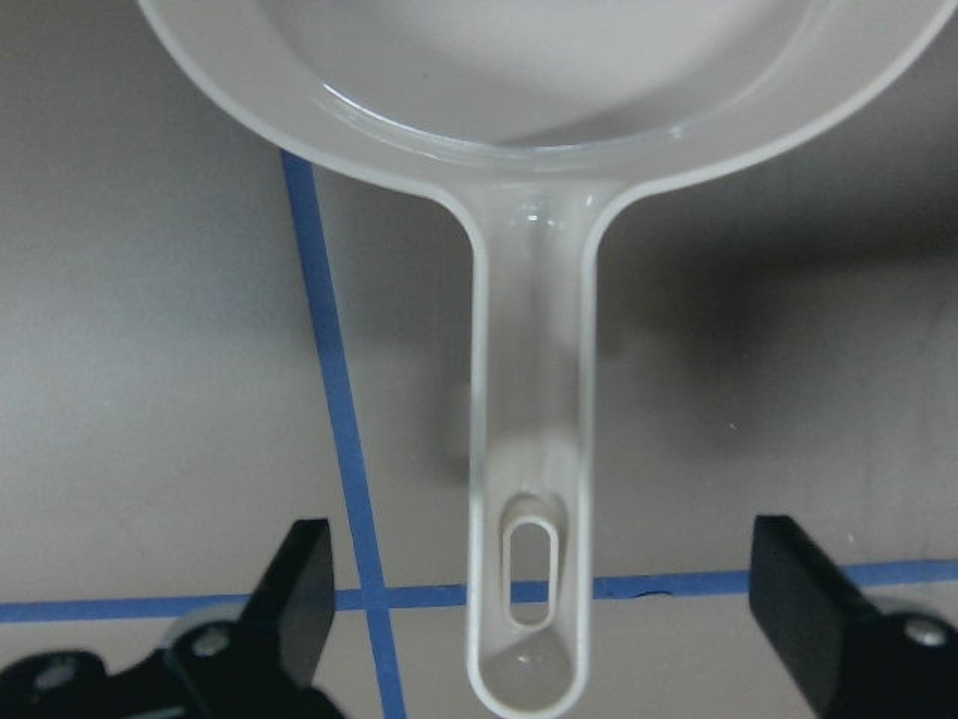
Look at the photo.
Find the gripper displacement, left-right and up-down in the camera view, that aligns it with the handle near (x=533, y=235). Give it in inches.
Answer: 0.1 left, then 2.5 up
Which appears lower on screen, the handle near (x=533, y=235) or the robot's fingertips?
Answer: the robot's fingertips
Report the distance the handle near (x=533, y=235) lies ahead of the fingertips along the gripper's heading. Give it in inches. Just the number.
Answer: 1.2
